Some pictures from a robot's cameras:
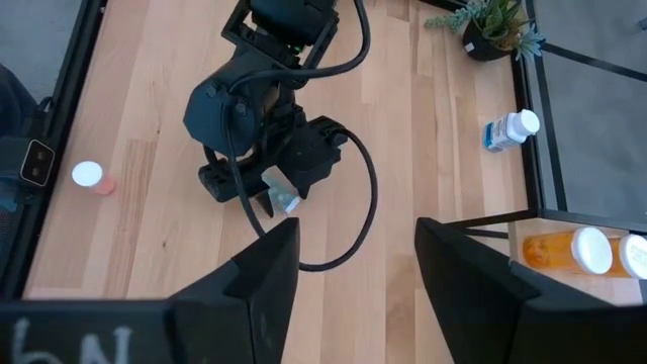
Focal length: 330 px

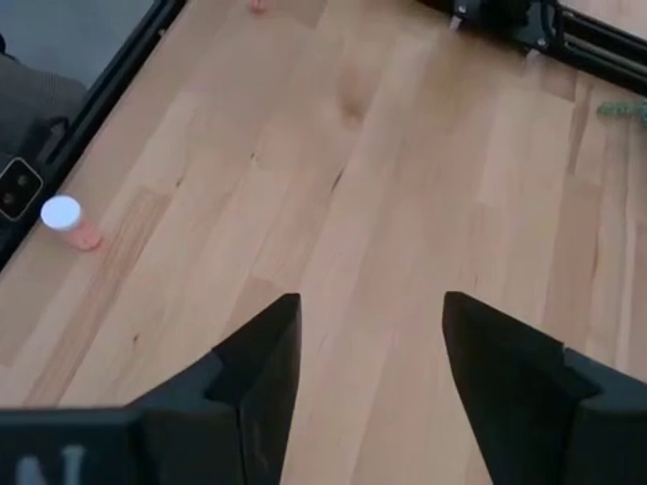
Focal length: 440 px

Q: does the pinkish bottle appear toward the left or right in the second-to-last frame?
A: Left.
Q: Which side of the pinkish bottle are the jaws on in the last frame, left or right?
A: Right.
